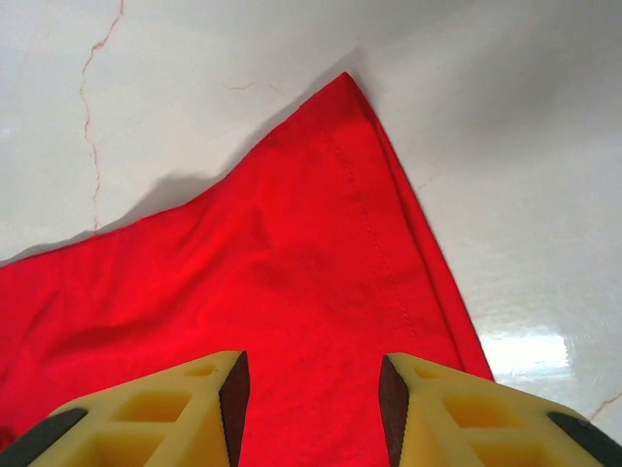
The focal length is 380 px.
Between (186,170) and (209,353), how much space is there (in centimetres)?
10.0

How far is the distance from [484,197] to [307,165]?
6.5 cm

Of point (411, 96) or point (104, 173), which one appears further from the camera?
point (104, 173)

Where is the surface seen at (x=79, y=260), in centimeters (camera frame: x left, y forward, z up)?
(13.8, 22.8, -1.6)

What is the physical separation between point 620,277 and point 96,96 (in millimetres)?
230

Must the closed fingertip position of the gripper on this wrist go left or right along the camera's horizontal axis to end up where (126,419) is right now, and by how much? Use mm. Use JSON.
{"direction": "left", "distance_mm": 32}

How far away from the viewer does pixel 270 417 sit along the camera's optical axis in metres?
0.206

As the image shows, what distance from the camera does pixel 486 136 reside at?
123 mm

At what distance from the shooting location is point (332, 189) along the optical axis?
149 millimetres

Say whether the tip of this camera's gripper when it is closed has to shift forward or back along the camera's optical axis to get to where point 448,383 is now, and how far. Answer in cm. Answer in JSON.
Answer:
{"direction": "back", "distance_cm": 2.1}

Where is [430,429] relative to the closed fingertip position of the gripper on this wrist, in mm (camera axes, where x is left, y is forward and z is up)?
(-17, -35, 3)

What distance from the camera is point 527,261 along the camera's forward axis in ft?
0.428

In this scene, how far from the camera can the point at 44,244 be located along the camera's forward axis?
0.247m

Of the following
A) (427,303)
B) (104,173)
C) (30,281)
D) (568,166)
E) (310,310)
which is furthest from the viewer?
(30,281)

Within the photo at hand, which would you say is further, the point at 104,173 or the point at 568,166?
the point at 104,173

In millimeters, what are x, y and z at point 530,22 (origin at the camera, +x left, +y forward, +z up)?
(-64, 109, 61)

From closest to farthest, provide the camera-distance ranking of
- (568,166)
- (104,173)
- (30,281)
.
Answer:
(568,166), (104,173), (30,281)

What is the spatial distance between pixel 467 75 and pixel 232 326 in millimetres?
152

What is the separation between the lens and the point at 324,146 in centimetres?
14.2

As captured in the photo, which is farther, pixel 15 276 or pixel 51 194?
pixel 15 276

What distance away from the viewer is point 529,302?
0.442 feet

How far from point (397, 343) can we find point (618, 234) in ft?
0.282

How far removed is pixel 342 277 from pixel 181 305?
0.308ft

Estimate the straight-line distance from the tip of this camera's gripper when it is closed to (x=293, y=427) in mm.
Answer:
129

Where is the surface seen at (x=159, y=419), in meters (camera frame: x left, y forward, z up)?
(0.029, 0.073, -0.036)

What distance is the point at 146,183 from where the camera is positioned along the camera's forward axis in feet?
0.630

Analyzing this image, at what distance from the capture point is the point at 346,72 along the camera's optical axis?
134mm
